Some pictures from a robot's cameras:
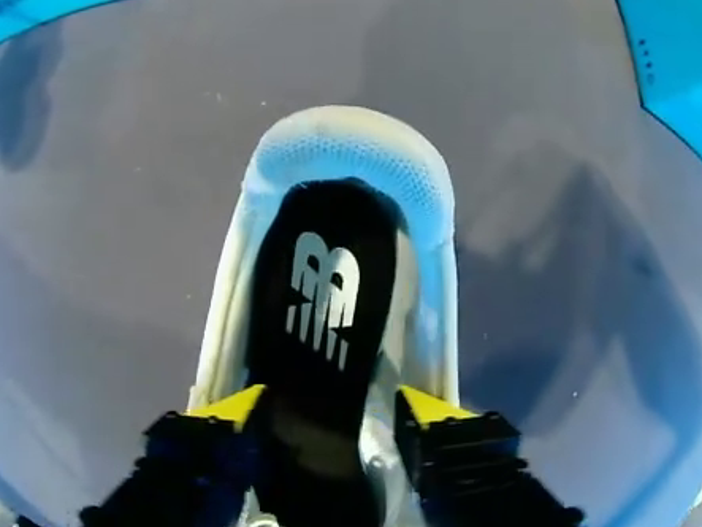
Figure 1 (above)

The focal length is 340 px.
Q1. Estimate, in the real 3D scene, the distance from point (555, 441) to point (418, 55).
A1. 29.0 centimeters

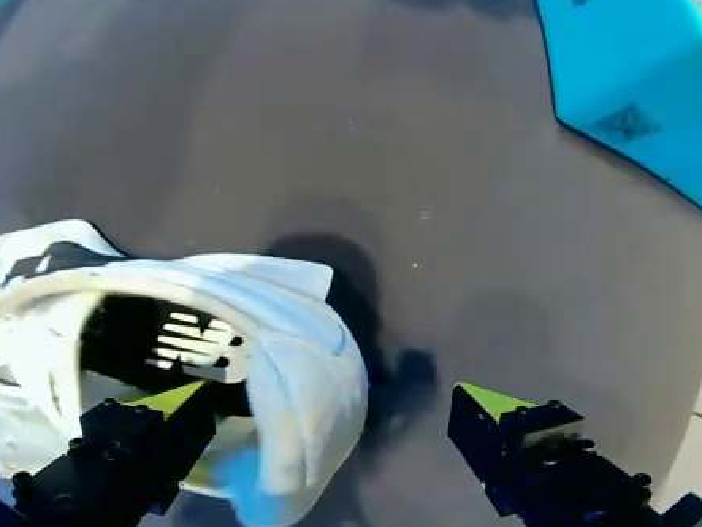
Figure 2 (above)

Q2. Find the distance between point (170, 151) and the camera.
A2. 16.6 centimeters

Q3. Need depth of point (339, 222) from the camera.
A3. 17.4 centimeters

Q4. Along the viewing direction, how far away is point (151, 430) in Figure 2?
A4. 6.2 centimeters

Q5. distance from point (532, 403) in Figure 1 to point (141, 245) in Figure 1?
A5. 27.4 centimeters

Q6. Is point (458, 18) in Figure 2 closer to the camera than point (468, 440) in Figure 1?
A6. no

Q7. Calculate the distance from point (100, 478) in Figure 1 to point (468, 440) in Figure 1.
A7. 29.5 centimeters

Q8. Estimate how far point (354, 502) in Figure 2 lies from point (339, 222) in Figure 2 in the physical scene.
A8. 17.4 centimeters

